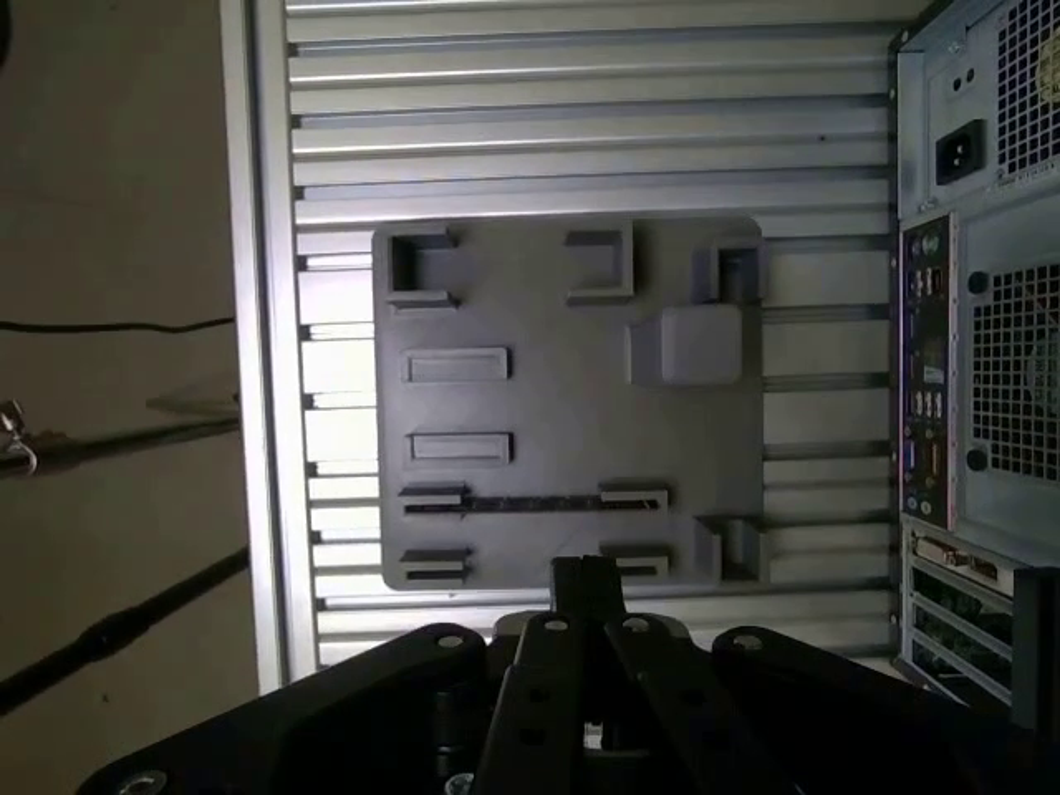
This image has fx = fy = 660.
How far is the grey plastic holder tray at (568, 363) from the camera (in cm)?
37.1
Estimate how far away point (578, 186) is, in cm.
36.9
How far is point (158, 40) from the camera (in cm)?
115.1
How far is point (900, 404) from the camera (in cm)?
36.2
